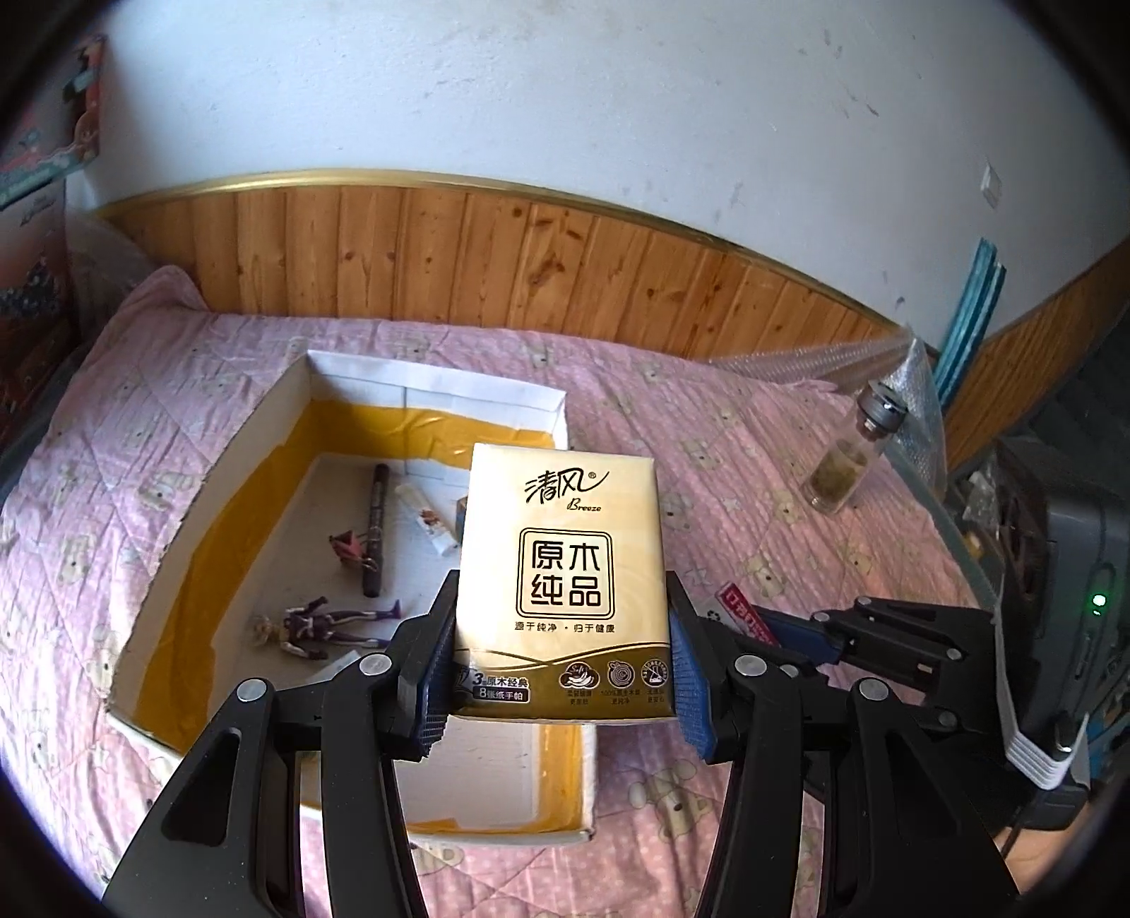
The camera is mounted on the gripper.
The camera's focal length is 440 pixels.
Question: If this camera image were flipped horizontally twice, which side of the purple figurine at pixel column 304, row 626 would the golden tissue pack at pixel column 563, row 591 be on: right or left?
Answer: right

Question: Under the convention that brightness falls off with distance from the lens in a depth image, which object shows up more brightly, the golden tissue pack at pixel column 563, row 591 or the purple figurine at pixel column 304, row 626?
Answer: the golden tissue pack

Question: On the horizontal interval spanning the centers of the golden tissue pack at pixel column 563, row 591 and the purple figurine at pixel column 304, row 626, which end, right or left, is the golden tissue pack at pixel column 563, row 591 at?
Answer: right

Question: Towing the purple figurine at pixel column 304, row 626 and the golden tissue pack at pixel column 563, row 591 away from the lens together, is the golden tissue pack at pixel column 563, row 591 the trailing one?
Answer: yes

